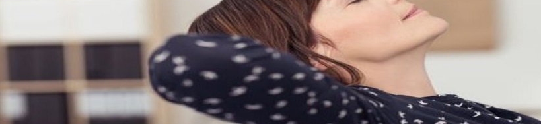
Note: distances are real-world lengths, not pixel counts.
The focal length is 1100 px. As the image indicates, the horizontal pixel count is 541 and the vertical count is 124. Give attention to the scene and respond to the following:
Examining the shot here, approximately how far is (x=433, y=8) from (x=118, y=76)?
1.50 meters

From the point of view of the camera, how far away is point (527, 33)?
5.26 m

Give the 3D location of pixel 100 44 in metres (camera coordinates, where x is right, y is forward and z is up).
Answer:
(-0.80, 5.11, 0.08)

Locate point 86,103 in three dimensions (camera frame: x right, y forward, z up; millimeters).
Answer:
(-868, 5146, -196)

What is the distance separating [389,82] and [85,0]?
404 centimetres

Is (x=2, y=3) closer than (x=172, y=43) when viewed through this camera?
No

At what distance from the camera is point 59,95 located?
203 inches

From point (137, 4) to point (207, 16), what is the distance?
3.90 m

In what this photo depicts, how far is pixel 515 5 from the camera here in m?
5.22

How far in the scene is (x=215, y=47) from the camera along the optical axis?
0.78 m

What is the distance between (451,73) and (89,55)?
5.66 feet

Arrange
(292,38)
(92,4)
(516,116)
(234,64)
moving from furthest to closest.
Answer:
(92,4), (516,116), (292,38), (234,64)

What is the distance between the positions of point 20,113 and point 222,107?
14.9 ft

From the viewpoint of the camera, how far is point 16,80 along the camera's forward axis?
5.18 metres

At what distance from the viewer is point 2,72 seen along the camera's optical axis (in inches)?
204

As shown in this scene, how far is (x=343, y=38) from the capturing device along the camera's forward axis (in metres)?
1.10

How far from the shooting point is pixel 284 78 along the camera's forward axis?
790 mm

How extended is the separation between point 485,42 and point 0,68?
2297 mm

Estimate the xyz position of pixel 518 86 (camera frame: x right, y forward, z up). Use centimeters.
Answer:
(118, 528, -12)

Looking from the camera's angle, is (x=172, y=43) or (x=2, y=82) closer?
(x=172, y=43)

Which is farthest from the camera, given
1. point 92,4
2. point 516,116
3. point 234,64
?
point 92,4

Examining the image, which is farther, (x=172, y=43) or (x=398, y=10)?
(x=398, y=10)

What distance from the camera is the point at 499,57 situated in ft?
17.3
